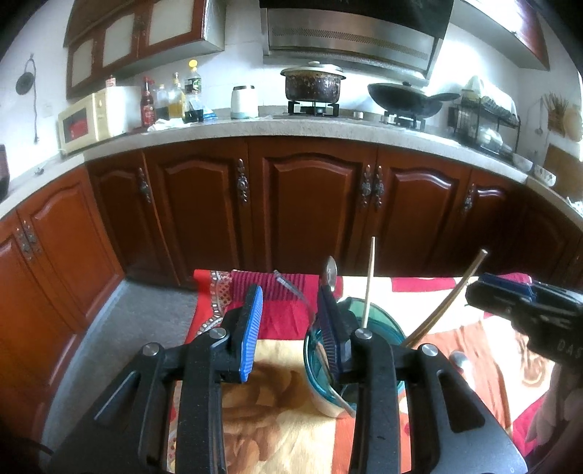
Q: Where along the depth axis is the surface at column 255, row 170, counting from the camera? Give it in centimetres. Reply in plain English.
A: The depth of the surface at column 255, row 170 is 67.9 cm.
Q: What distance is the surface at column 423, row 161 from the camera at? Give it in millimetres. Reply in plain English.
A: The depth of the surface at column 423, row 161 is 607 mm.
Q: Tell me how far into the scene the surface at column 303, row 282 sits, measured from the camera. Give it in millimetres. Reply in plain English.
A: In camera coordinates, the surface at column 303, row 282 has a depth of 387 mm.
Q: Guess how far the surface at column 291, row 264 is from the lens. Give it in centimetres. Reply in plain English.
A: The surface at column 291, row 264 appears at a camera distance of 87.9 cm.
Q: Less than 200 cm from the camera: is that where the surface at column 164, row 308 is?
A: Yep.
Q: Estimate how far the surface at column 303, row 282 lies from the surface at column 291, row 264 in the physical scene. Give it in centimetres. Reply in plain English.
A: The straight-line distance between the surface at column 291, row 264 and the surface at column 303, row 282 is 49.3 cm.
